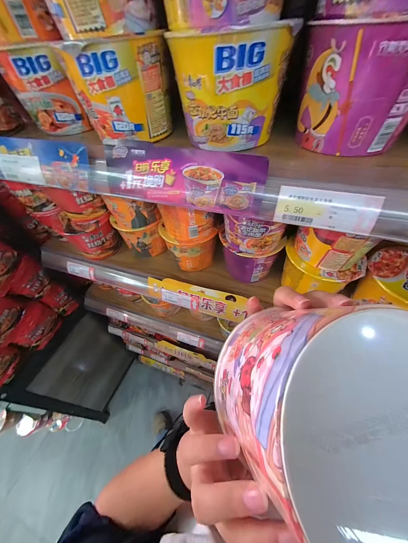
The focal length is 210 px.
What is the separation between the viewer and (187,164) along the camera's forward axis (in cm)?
24.3

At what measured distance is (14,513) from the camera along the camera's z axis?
102.5cm

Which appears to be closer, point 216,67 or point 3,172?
point 216,67

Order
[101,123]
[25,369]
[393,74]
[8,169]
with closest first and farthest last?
[393,74], [101,123], [8,169], [25,369]

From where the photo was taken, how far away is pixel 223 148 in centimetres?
26.9

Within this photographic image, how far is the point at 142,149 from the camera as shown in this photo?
0.252 meters

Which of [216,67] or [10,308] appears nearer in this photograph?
[216,67]

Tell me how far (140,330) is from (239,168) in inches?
32.96

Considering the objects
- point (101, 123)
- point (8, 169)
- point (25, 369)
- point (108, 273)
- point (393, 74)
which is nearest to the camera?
point (393, 74)

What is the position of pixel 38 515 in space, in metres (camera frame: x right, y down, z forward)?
(-0.831, 1.226, 1.036)

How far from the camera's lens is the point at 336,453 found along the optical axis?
0.084m

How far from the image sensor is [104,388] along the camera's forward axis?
114.0 cm

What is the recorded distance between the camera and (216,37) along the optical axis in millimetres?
190

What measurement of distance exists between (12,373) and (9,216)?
495mm

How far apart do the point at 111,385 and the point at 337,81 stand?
57.73 inches

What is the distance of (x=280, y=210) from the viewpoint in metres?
0.228

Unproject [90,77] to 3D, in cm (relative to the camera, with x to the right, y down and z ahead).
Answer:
(-13.4, -23.0, 24.4)

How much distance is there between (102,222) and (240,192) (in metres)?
0.381

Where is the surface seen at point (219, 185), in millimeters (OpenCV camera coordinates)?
(18, -100, 239)

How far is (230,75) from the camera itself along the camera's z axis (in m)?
0.211

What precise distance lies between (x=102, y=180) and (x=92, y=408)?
123.3 cm

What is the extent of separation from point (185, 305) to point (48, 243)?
0.464 meters
